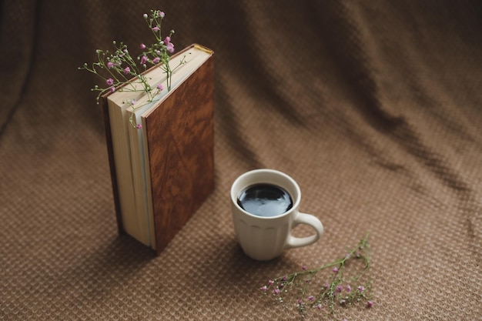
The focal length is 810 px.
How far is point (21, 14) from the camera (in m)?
1.064
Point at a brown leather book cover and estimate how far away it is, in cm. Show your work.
Pixel: (176, 152)
Edge pixels: (156, 251), (193, 45)
Size in the image = sqrt((193 - 156)^2 + (251 - 45)^2) = 209 px
Real size: about 23.9 cm
Depth = focal length * real size / size in the image = 810 * 23.9 / 209 = 92.6 cm
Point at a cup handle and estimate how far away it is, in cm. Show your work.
Pixel: (306, 239)
Edge pixels: (289, 248), (316, 218)
Size in the image = sqrt((316 - 289)^2 + (248 - 218)^2) = 40 px
Real size: about 4.5 cm
Depth = focal length * real size / size in the image = 810 * 4.5 / 40 = 91.1 cm
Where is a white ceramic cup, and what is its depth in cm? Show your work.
Pixel: (271, 227)
Edge pixels: (246, 172), (286, 248)
Size in the image = sqrt((286 - 246)^2 + (248 - 172)^2) = 86 px
Real size: about 9.6 cm
Depth = focal length * real size / size in the image = 810 * 9.6 / 86 = 90.4 cm
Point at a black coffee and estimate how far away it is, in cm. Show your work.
Pixel: (265, 200)
Edge pixels: (238, 198), (292, 202)
Size in the image = sqrt((292 - 238)^2 + (202 - 198)^2) = 54 px
Real size: about 6.1 cm
Depth = focal length * real size / size in the image = 810 * 6.1 / 54 = 91.5 cm
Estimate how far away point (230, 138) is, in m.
1.107
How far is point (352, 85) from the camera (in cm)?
113.9
